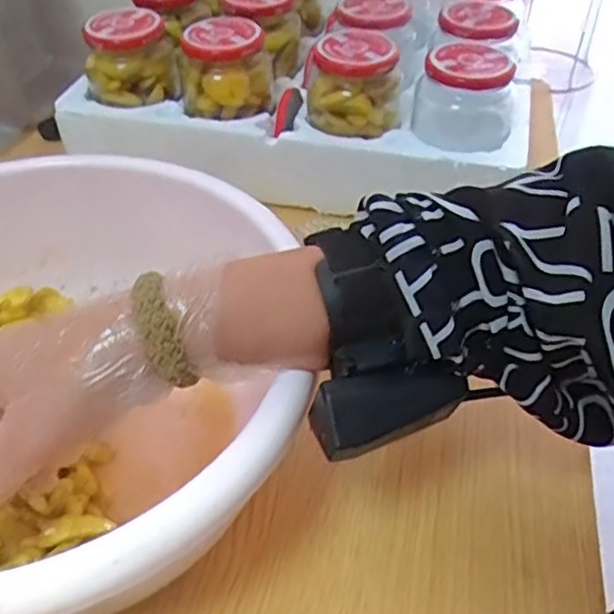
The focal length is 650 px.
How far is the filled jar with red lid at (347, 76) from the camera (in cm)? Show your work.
Endpoints: (352, 28), (352, 136)
Actual size ≈ 9.3 cm
Apparent size = 136 - 28 = 108 px
Distance from the camera = focal length · actual size / apparent size = 650 · 9.3 / 108 = 56.0 cm
